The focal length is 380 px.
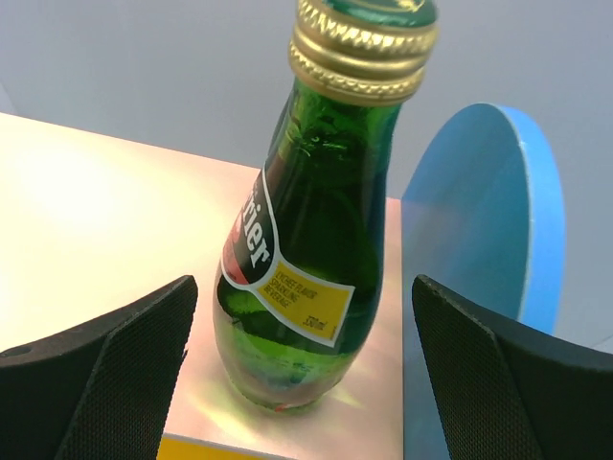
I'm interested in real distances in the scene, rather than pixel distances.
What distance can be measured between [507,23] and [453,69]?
0.213 feet

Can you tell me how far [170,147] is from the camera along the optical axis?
694mm

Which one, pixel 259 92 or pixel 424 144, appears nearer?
pixel 424 144

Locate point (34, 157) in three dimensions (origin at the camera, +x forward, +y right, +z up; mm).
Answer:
(278, -203, 57)

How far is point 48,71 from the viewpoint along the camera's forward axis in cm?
70.0

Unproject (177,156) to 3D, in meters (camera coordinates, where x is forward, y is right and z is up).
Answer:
(0.305, -0.105, 0.063)

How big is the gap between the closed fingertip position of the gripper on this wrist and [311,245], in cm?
4.1

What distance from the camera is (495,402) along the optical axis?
3.25 inches

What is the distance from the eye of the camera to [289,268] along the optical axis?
11.8cm

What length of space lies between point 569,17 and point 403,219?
270mm

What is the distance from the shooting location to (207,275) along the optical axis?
24.0 cm

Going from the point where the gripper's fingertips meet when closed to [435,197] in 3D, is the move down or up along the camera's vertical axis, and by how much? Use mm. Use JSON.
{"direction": "up", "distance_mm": 41}

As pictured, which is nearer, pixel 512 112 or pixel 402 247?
pixel 512 112

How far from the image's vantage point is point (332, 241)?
0.110 m

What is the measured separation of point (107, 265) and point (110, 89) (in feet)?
1.813

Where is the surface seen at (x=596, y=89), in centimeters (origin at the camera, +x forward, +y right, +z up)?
(37.8, 29.4, 14.7)

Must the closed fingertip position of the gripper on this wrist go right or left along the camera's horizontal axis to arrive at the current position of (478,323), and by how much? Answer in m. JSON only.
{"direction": "right", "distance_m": 0.044}

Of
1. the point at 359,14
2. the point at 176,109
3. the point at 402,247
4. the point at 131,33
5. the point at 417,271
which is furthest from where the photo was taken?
the point at 176,109

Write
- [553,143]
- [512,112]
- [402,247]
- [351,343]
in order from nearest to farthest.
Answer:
[351,343]
[512,112]
[402,247]
[553,143]

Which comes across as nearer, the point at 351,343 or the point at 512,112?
the point at 351,343

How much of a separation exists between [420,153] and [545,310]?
417 mm

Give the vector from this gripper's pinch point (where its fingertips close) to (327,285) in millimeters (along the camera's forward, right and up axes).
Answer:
(-31, 8, 3)

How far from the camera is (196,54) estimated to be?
1.748ft

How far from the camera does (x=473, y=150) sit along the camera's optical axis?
188 millimetres

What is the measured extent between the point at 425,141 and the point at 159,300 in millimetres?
452

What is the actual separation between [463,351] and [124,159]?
281 millimetres

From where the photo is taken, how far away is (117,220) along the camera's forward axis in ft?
0.839
